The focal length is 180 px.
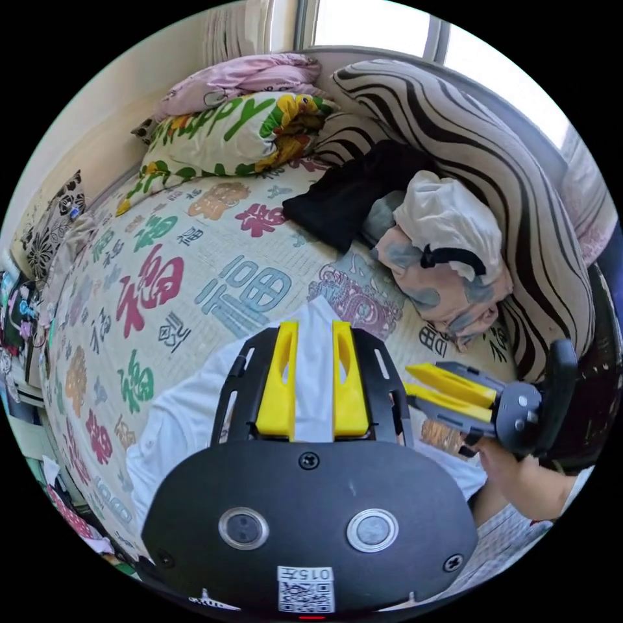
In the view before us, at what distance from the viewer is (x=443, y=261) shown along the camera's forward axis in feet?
0.90

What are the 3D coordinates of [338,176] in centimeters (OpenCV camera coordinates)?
(6.7, -43.0, 45.3)

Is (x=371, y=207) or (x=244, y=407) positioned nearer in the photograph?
(x=244, y=407)

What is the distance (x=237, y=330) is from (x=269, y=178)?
59.5 centimetres

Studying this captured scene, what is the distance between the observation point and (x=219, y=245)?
408 millimetres

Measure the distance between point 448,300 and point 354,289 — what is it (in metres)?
0.21

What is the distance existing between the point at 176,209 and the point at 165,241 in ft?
0.59

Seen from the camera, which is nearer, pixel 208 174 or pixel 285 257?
pixel 285 257

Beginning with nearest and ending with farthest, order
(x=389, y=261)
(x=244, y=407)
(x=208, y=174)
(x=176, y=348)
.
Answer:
(x=244, y=407) → (x=176, y=348) → (x=389, y=261) → (x=208, y=174)

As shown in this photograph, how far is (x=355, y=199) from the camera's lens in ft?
1.29

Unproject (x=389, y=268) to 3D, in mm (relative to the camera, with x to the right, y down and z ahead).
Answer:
(176, -120, 413)

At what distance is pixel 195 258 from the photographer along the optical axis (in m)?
0.39

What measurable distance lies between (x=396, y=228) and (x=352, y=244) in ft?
0.38

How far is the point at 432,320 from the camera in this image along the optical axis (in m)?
0.36

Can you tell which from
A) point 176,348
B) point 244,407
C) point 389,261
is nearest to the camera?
point 244,407

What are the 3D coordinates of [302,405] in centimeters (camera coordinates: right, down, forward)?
(-2.4, 14.4, 28.4)

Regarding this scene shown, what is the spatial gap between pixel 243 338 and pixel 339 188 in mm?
459

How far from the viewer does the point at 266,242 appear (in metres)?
0.42

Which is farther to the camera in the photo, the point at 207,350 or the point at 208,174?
the point at 208,174

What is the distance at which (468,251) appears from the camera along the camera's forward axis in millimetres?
237

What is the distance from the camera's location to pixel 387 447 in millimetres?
48

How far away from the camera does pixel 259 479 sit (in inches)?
1.56

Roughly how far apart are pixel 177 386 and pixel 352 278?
0.42 meters
